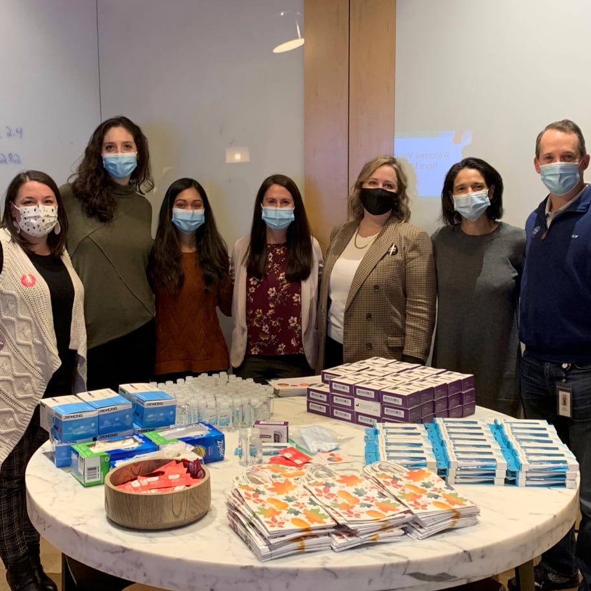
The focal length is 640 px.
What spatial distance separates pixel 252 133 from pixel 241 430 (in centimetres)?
212

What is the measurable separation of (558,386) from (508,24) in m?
1.76

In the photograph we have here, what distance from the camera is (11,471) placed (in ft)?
8.08

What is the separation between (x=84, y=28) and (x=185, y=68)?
637 mm

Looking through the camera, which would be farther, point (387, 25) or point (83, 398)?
point (387, 25)

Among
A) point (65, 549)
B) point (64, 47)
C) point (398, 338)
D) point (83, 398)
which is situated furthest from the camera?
point (64, 47)

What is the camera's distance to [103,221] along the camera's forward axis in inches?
112

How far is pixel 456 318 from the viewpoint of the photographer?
8.89 feet

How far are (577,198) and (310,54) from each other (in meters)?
1.64

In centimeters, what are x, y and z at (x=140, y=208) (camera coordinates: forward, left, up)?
(303, 74, 41)

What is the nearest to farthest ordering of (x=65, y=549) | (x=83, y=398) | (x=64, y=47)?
(x=65, y=549) < (x=83, y=398) < (x=64, y=47)

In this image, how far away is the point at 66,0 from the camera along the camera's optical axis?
11.7 feet

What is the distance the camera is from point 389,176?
2915 millimetres

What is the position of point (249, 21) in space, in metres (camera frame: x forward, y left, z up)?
(3.39, 0.25, 1.46)

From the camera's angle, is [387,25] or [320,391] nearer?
[320,391]

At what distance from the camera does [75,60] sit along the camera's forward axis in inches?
141

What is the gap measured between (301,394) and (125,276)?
3.44 feet

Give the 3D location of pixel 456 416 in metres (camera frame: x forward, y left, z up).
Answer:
(2.03, -0.50, -0.38)

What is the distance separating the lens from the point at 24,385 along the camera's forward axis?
239cm

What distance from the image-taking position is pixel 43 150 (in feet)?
11.9

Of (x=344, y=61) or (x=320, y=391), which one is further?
(x=344, y=61)

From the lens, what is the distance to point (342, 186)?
3356 millimetres

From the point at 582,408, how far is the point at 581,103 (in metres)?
1.46
